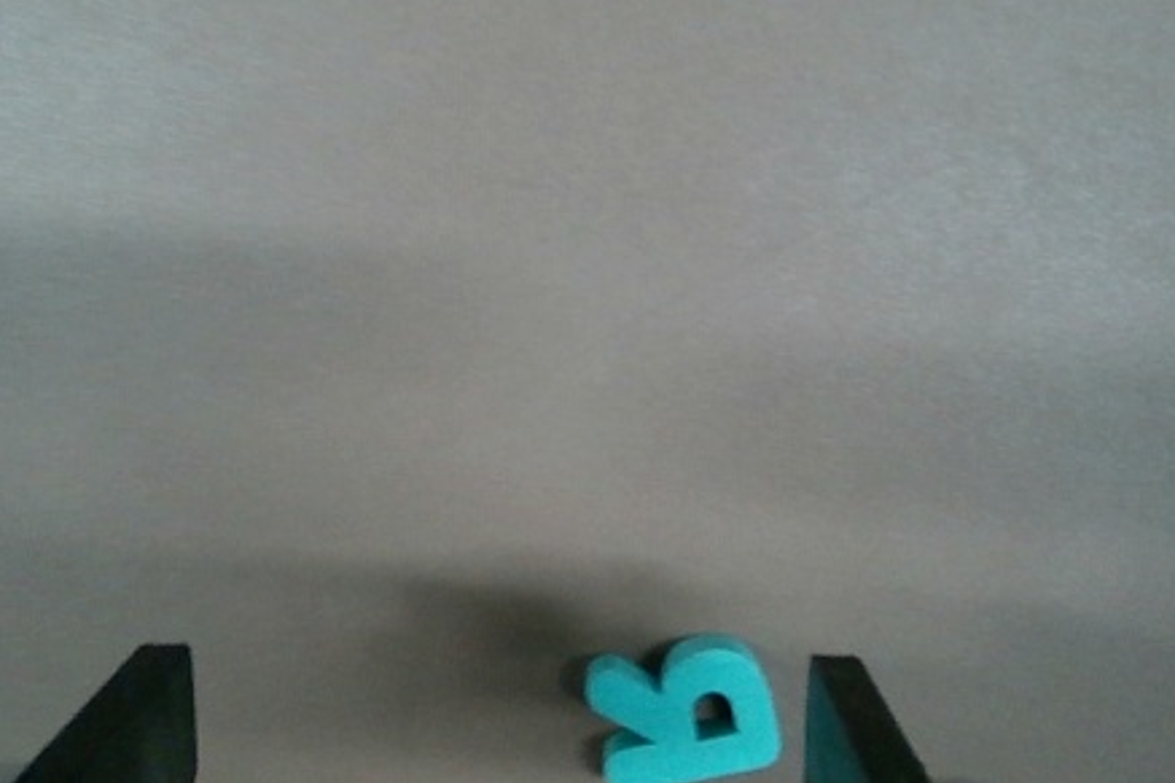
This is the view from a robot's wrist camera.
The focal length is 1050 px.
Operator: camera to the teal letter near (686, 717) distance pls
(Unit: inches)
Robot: The camera is 7.8 in from the teal letter near (686, 717).
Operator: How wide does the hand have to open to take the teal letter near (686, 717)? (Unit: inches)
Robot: roughly 1.2 in
